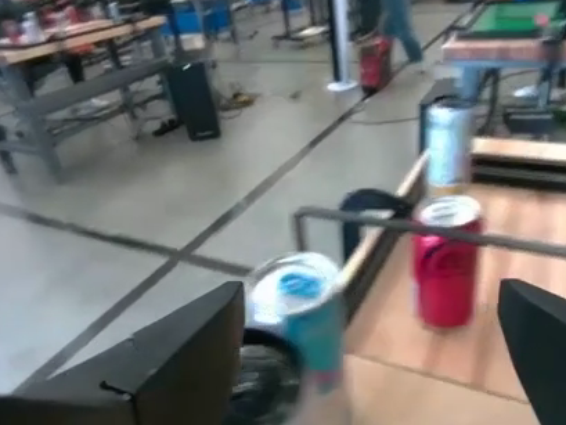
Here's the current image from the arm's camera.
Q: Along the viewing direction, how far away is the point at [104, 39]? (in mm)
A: That's 3559 mm.
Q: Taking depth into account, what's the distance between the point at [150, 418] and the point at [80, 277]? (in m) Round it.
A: They're about 2.37 m apart.
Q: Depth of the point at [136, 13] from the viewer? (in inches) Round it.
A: About 149 in from the camera.
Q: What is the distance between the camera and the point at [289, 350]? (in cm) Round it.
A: Depth: 18 cm.
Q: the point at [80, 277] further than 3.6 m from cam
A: no
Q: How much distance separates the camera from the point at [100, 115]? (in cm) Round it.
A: It's about 377 cm away.
